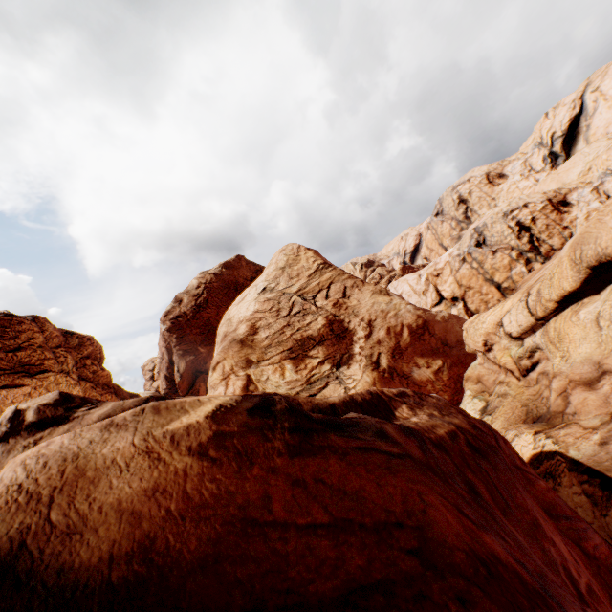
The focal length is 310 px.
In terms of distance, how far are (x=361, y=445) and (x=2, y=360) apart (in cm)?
2961

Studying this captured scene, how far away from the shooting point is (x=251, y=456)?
3.88 meters

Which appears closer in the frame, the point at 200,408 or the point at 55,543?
the point at 55,543

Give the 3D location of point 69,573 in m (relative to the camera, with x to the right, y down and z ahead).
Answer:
(-2.29, 2.59, 2.96)

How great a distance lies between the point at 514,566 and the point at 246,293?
38183 mm

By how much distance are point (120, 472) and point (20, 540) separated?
983mm

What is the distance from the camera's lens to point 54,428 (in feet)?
21.9

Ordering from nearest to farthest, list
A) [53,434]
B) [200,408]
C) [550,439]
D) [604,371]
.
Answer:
1. [200,408]
2. [53,434]
3. [604,371]
4. [550,439]

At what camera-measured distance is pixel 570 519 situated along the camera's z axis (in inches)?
319

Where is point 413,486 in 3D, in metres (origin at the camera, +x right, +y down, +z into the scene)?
(1.50, 2.51, 4.25)

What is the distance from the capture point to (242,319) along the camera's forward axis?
3375 centimetres

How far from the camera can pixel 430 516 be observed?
403 cm

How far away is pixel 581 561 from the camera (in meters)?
7.09

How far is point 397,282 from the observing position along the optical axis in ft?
248

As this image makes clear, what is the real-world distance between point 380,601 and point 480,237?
170 feet

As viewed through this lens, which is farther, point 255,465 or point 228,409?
point 228,409

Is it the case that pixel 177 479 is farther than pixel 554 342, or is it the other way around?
pixel 554 342

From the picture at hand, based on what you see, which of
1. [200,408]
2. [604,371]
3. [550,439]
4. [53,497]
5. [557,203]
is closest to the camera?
[53,497]

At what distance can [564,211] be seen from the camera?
40.9m

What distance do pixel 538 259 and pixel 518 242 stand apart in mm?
3324

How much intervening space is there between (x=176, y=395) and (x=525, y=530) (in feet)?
175

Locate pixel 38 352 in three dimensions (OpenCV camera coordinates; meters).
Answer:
(-21.58, 3.74, 24.70)

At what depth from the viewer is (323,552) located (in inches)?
134
